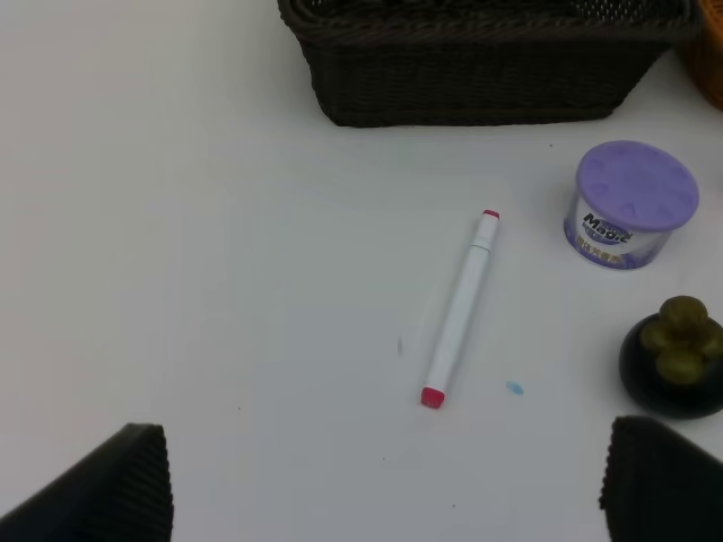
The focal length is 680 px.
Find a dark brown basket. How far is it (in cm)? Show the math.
Pixel: (475, 69)
Edge pixels: (308, 63), (653, 63)
Size in the image = 653 - 308 = 345 px
Actual size ≈ 30.2 cm
Distance = focal length * actual size / size in the image = 680 * 30.2 / 345 = 59.5 cm
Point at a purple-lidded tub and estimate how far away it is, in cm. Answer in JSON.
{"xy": [633, 202], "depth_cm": 53.4}
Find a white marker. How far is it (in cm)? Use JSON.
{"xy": [461, 307], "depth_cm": 54.7}
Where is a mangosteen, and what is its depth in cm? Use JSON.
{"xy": [676, 357], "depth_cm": 47.3}
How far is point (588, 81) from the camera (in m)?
0.627
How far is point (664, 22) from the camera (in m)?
0.553
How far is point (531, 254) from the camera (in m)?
0.603
